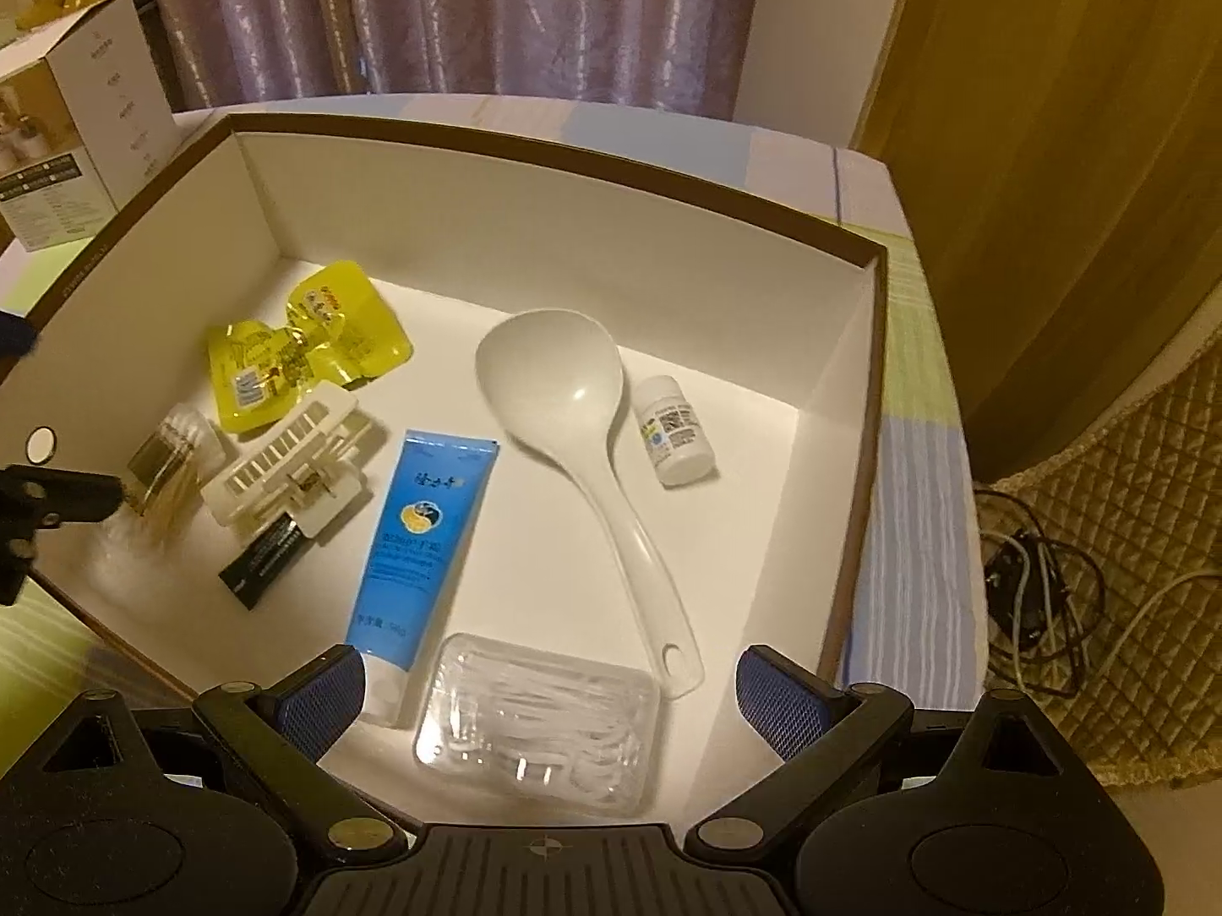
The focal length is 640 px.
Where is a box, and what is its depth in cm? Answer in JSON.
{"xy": [64, 123], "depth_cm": 29.6}
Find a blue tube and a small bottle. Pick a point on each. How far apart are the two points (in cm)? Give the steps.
Blue tube: at (440, 470), depth: about 28.8 cm
Small bottle: at (670, 428), depth: about 27.7 cm
Gap across the image: about 10.4 cm
Depth gap = 28.8 - 27.7 = 1.1 cm
Total distance = sqrt(gap across the image^2 + depth gap^2) = sqrt(10.4^2 + 1.1^2) = 10.5 cm
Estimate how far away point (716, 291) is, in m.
0.267
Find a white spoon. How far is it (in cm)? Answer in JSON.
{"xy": [548, 371], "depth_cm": 29.1}
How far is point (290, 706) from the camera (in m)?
0.090
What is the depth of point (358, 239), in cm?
32.5
